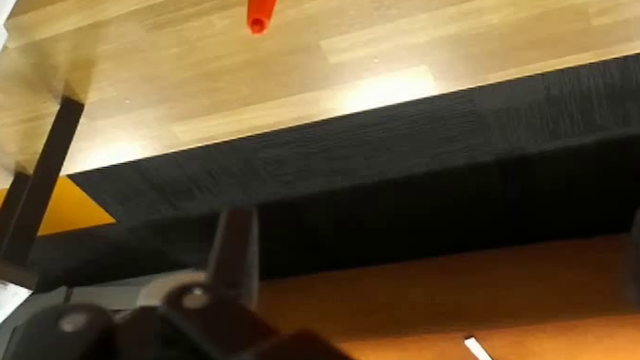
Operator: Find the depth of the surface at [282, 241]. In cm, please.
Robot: The surface at [282, 241] sits about 254.1 centimetres away.
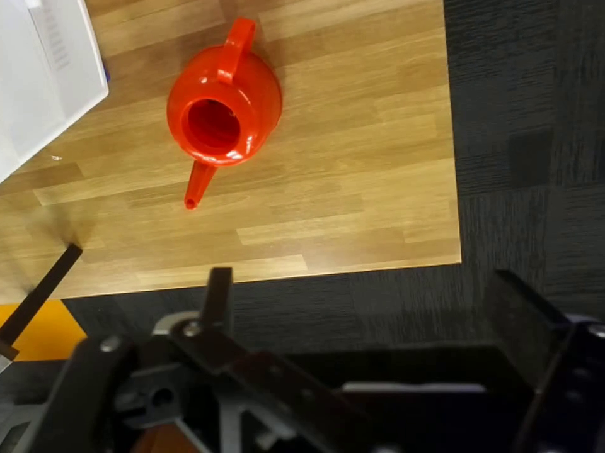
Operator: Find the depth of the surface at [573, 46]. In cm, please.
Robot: The surface at [573, 46] sits about 116.2 centimetres away.
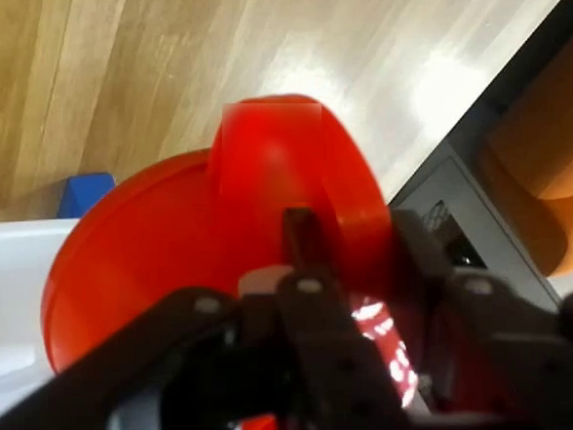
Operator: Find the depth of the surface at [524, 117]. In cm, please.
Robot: The surface at [524, 117] sits about 237.1 centimetres away.
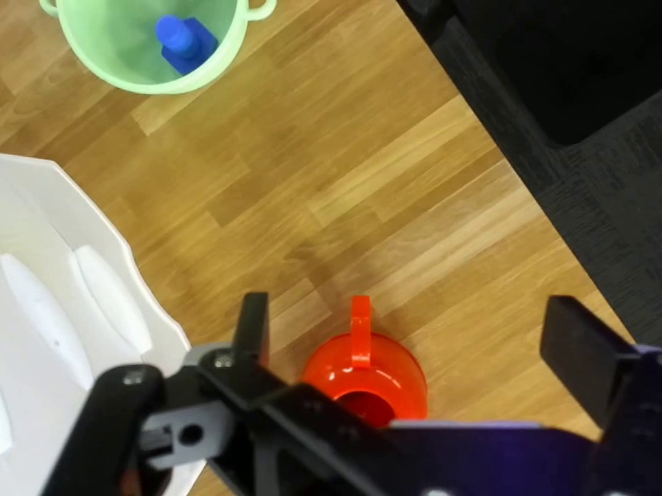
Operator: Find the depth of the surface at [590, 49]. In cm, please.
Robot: The surface at [590, 49] sits about 42.0 centimetres away.
